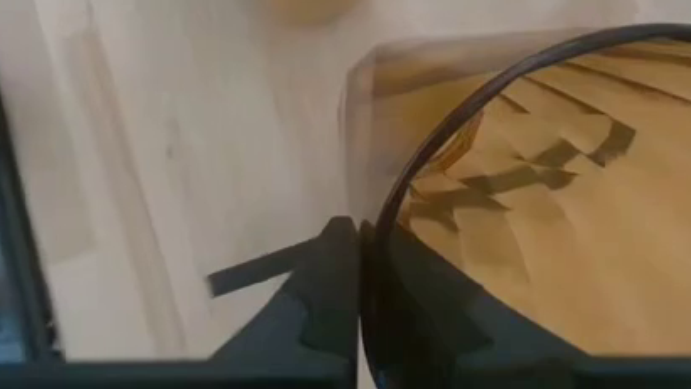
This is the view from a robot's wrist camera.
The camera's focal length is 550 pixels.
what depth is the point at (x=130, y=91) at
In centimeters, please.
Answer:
44 centimeters.
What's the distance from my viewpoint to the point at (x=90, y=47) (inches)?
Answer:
18 inches.
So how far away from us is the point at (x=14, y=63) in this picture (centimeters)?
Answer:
45 centimeters.
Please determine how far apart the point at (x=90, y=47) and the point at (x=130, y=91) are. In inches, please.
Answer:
2 inches.
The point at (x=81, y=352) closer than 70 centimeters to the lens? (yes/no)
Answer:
Yes.
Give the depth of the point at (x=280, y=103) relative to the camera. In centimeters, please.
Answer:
44 centimeters.
